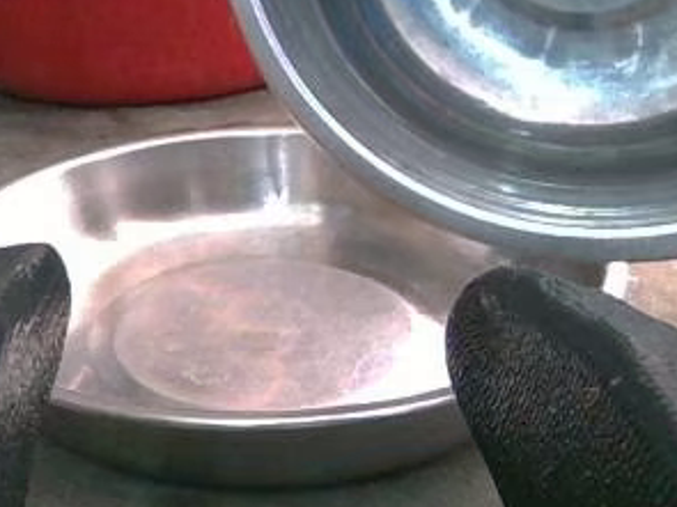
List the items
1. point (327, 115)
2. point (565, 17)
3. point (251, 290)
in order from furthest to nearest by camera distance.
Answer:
point (251, 290)
point (565, 17)
point (327, 115)

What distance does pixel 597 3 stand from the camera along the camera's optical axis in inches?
9.07

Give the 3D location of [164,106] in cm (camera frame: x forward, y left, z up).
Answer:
(47.2, 9.0, 7.6)

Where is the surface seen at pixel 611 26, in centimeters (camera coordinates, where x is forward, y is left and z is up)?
(23.1, -6.4, 5.5)

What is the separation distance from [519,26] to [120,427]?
13.7cm

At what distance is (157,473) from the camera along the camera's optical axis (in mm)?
192

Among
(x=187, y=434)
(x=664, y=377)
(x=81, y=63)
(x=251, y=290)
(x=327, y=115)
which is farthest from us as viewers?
(x=81, y=63)

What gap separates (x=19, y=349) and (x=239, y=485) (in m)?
0.119

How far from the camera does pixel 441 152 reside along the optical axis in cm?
22.0

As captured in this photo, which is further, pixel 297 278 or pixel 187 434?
pixel 297 278

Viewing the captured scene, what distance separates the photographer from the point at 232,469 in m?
0.183

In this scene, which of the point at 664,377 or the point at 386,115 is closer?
the point at 664,377

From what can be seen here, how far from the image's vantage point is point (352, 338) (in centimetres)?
25.0

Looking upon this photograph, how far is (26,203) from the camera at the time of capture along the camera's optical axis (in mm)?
265

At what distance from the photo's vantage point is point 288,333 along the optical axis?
25.1cm

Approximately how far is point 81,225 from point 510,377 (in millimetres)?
207

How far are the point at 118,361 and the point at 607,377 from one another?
0.180 metres

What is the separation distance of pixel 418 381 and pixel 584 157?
0.066 meters

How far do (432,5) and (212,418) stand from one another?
12.3 cm

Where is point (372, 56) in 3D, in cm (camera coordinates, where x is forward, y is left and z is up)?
(23.0, -0.8, 4.9)

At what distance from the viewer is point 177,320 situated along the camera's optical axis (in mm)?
256

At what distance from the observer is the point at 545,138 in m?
0.231

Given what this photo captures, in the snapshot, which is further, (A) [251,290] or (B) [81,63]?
(B) [81,63]
